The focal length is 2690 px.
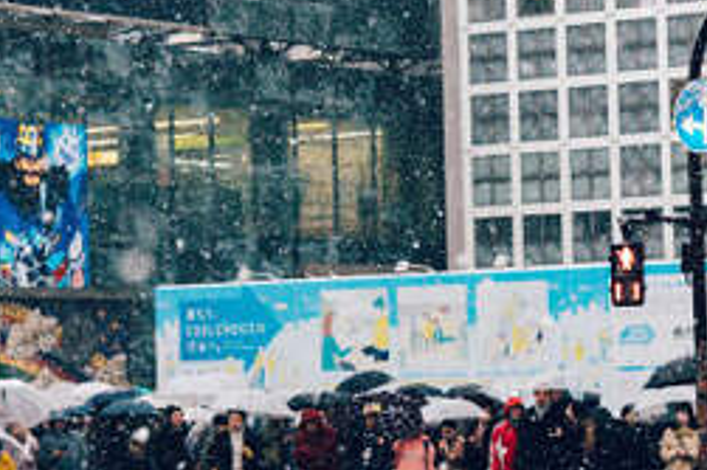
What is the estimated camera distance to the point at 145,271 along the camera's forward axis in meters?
79.9

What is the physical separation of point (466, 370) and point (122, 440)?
9383 millimetres

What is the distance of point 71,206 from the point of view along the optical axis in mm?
77197

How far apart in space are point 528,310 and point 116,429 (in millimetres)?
8160

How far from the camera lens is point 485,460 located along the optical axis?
31035mm

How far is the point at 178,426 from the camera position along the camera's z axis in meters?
33.5

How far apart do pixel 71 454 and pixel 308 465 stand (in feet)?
14.0

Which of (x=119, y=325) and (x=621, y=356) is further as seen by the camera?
(x=119, y=325)

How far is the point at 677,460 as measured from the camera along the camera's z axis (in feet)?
92.6

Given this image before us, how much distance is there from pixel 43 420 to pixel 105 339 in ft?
133

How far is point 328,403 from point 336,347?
9008 millimetres

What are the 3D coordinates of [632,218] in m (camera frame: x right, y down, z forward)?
(3.27, -0.20, 31.62)

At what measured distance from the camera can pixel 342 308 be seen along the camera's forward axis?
49952mm

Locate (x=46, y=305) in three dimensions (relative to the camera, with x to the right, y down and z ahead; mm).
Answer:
(-8716, 2001, 76140)

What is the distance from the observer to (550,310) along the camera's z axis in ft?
154

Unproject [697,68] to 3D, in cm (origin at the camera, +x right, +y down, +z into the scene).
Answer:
(375, -182, 2941)

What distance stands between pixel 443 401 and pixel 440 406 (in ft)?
2.89

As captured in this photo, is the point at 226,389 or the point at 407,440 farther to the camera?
the point at 226,389

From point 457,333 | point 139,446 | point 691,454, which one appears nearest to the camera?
point 691,454

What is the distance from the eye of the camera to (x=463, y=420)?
3891cm

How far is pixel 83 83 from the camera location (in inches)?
3111

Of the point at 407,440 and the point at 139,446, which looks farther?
the point at 139,446

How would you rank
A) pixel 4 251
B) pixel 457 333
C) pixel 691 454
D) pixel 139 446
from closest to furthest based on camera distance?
pixel 691 454
pixel 139 446
pixel 457 333
pixel 4 251
